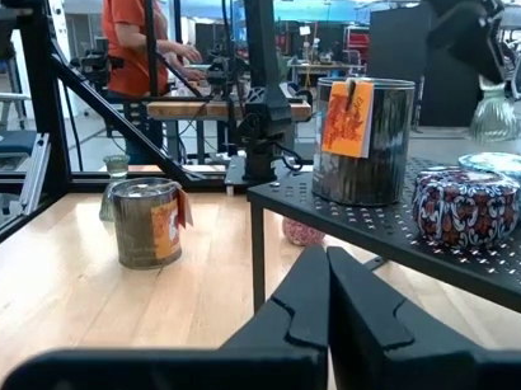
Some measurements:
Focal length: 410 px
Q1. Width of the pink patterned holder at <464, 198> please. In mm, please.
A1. My estimate is 61 mm.

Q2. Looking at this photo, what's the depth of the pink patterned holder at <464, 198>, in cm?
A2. Its depth is about 23.8 cm.

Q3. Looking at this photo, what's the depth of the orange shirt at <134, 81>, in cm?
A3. The depth is 196.0 cm.

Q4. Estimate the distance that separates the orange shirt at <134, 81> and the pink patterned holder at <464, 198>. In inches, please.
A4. They're about 78.4 in apart.

